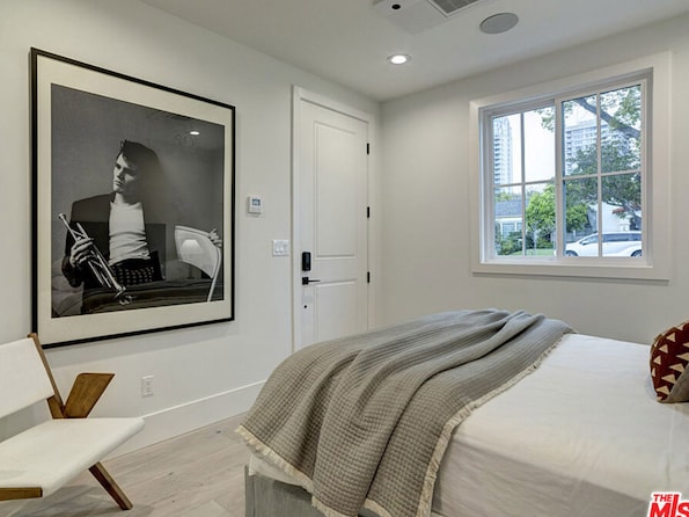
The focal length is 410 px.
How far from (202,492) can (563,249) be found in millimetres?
2859

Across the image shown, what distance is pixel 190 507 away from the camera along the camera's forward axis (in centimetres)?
186

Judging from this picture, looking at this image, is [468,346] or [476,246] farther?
[476,246]

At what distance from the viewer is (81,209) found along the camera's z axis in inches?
84.5

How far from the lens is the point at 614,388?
1441mm

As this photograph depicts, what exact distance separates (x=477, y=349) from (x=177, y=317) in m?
1.82

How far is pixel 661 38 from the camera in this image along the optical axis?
2.66 meters

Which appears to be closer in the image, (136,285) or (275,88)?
(136,285)

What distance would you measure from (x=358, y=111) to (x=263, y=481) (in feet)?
10.5

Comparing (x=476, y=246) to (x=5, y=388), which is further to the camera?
(x=476, y=246)

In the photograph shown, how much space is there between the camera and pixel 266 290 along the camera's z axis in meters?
3.11

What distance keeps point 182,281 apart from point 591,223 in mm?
2861

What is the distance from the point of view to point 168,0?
7.82 ft

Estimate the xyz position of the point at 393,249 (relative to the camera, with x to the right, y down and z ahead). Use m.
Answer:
(0.47, -0.08, 4.00)

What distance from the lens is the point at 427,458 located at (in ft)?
3.77

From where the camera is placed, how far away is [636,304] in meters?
2.77

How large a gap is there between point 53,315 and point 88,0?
167 cm

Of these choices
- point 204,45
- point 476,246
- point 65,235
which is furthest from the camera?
point 476,246

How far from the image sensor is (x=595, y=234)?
9.85 ft

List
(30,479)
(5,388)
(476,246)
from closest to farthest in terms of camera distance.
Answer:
(30,479), (5,388), (476,246)

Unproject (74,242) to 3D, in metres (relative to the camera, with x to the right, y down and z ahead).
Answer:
(-1.39, -0.08, 2.12)

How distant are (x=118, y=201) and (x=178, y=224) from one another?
0.37m

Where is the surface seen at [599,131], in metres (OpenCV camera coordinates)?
(1.82, -0.90, 2.98)
